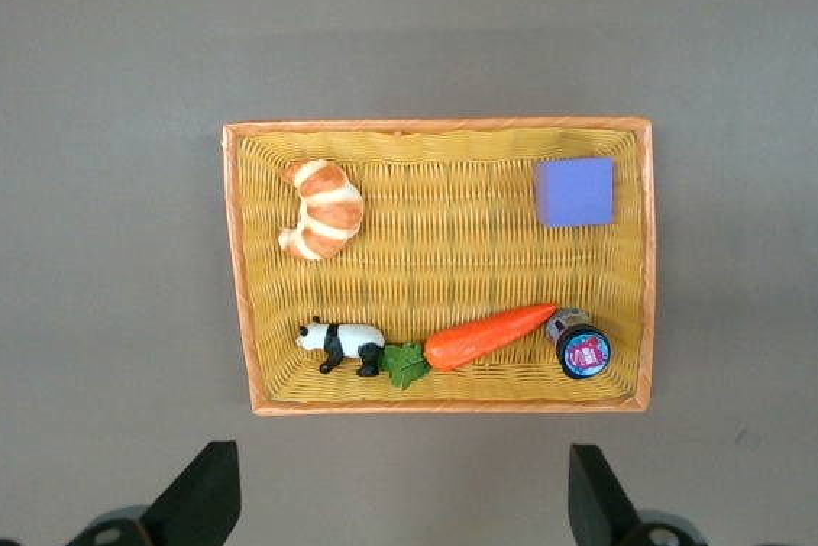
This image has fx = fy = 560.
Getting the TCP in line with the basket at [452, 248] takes 0.024 m right and 0.043 m up.
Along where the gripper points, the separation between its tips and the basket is 0.428 m.
